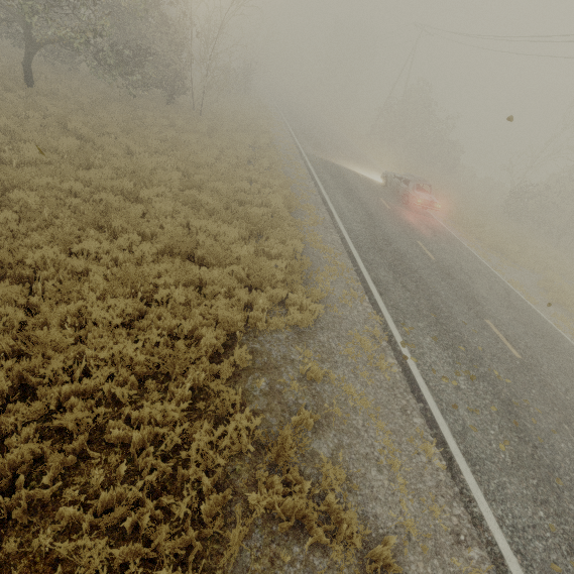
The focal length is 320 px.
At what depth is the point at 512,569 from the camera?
4571 mm

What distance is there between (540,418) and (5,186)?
13.6 m

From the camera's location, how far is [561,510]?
5.49 m

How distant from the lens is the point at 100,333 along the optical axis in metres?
5.42

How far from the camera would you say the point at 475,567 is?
4547 millimetres

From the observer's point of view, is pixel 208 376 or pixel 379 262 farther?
pixel 379 262

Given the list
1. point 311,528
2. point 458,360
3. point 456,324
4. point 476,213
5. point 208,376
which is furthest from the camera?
point 476,213

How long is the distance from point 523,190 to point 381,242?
737 inches

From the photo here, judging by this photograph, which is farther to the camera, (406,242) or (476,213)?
(476,213)

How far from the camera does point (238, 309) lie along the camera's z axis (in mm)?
6687

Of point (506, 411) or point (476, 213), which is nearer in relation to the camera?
point (506, 411)

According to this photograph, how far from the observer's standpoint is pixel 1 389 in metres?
4.14

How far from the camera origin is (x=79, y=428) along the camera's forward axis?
4.30 meters

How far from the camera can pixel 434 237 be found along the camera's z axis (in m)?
15.3

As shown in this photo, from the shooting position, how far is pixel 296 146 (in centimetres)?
2337

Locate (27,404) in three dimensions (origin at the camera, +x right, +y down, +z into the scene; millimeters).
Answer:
(-3656, 1644, 4445)

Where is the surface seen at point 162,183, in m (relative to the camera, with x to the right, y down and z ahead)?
(-4.12, -3.45, 10.47)

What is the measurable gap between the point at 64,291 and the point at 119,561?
4564mm

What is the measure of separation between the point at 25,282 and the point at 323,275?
7.03 meters

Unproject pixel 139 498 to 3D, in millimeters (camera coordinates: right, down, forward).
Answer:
(-1857, 2659, 4042)

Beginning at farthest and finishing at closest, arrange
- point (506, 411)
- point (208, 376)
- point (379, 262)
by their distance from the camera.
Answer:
point (379, 262) → point (506, 411) → point (208, 376)

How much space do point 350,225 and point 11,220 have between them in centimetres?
1083

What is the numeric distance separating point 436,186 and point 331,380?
1017 inches
